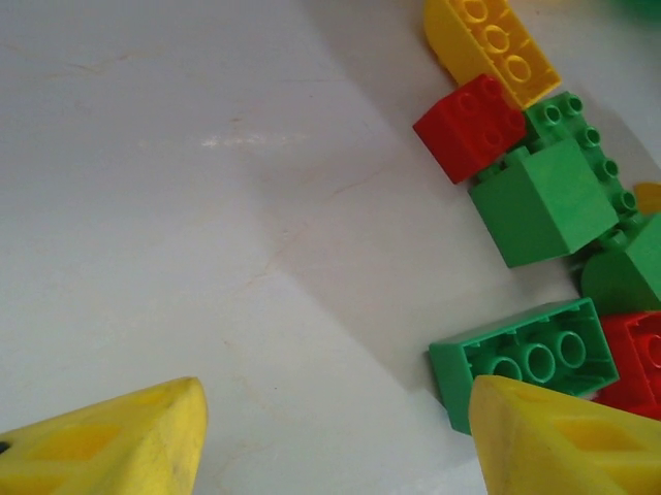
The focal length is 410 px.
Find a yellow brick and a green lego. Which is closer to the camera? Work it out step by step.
Yellow brick: at (476, 36), depth: about 17.4 cm
Green lego: at (552, 345), depth: about 14.8 cm
Depths: 14.8 < 17.4
Closer: green lego
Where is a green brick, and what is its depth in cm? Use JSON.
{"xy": [621, 277], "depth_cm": 16.2}
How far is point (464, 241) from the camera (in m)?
0.17
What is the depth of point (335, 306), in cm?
14.4
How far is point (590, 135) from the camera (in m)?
0.18
